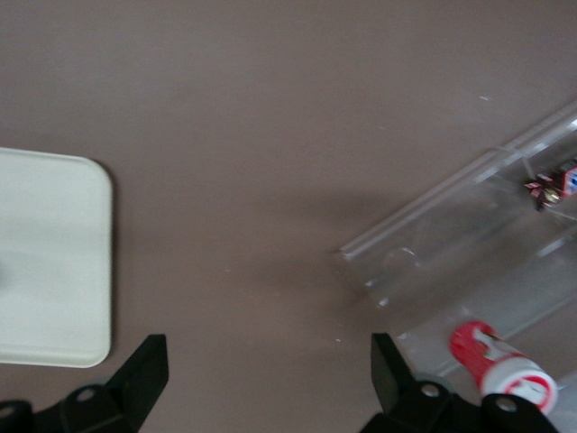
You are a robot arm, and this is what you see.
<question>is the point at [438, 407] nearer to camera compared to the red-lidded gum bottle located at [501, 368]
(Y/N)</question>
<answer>Y</answer>
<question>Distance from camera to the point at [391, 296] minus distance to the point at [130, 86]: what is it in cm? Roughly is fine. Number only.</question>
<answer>8</answer>
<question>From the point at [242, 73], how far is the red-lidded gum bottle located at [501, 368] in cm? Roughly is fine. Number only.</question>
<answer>38</answer>
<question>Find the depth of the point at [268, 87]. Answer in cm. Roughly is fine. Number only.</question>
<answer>38</answer>
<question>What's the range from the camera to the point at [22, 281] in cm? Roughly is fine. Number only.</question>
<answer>42</answer>
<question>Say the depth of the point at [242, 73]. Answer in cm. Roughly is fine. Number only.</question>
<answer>38</answer>
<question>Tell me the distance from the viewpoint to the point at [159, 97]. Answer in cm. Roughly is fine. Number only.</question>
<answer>38</answer>
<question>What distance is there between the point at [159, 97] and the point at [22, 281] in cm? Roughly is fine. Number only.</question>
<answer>28</answer>
